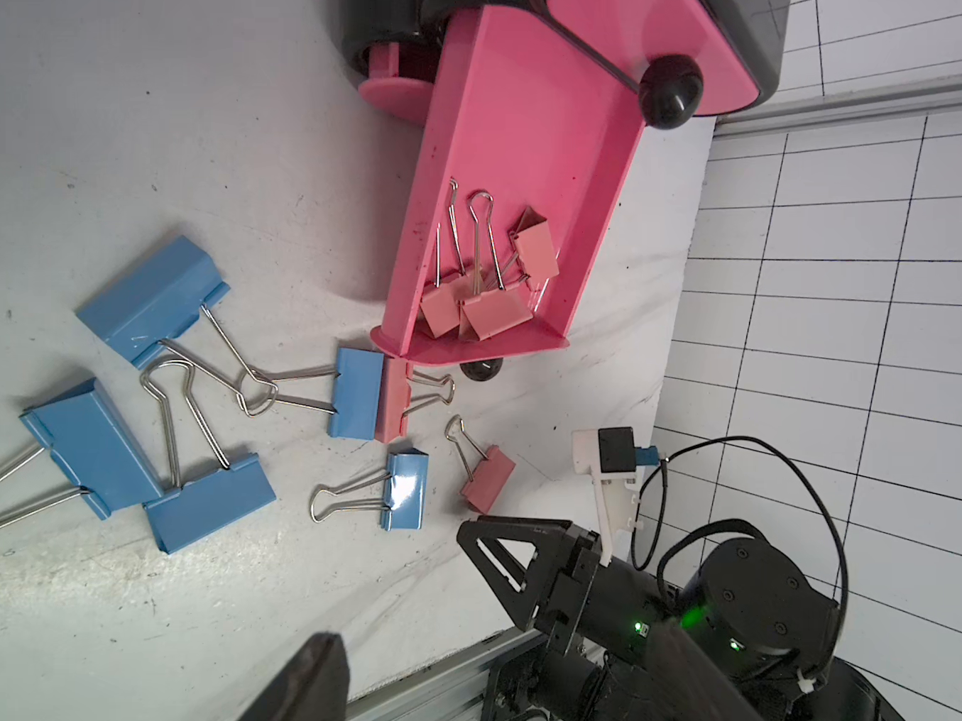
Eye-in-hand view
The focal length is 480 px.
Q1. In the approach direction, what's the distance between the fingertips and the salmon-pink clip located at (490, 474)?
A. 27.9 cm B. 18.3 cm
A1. A

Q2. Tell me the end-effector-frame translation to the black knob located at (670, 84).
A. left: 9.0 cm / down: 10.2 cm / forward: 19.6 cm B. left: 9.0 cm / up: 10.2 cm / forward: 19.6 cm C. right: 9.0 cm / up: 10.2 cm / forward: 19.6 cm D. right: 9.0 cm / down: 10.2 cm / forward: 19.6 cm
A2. C

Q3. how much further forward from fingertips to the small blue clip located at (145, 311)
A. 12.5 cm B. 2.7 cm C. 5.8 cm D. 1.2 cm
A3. A

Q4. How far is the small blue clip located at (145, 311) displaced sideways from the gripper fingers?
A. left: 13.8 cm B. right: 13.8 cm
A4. A

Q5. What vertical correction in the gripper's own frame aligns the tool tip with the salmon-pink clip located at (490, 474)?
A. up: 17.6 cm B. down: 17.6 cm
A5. B

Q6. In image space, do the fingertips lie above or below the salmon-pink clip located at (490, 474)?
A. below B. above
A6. A

